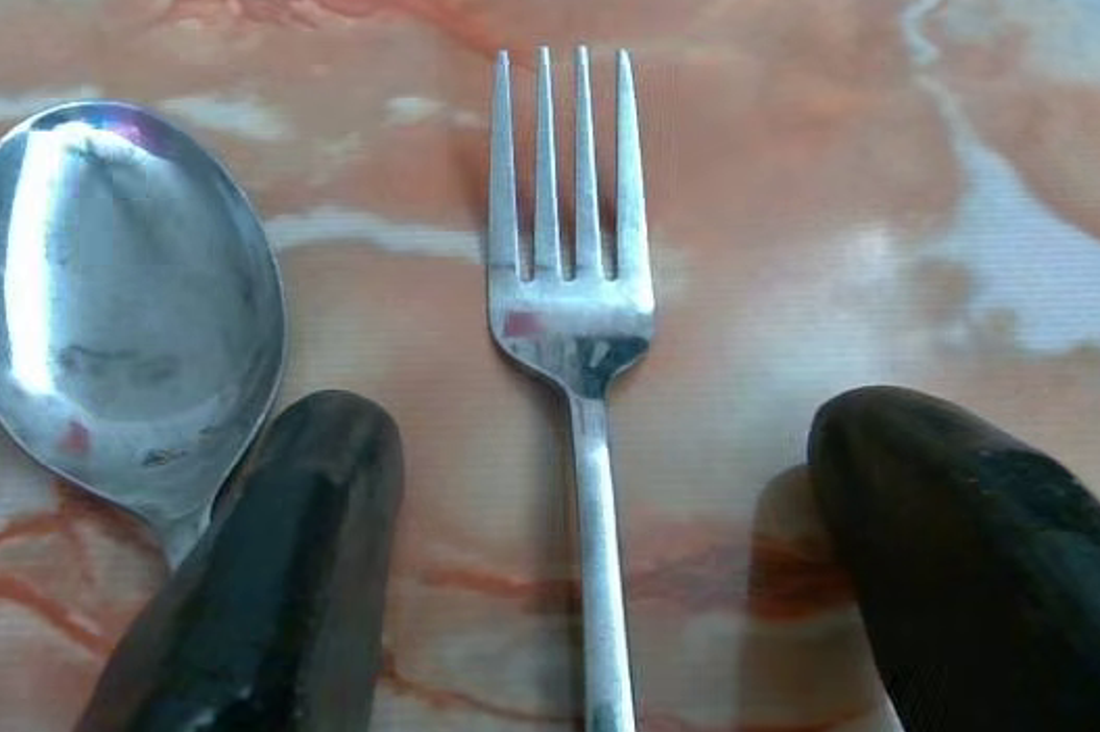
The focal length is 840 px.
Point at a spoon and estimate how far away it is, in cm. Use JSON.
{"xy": [120, 301], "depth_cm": 11.4}
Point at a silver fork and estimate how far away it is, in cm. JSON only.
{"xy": [579, 326], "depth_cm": 11.5}
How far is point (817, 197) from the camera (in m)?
0.13
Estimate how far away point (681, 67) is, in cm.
14.6
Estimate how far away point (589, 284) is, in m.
0.12
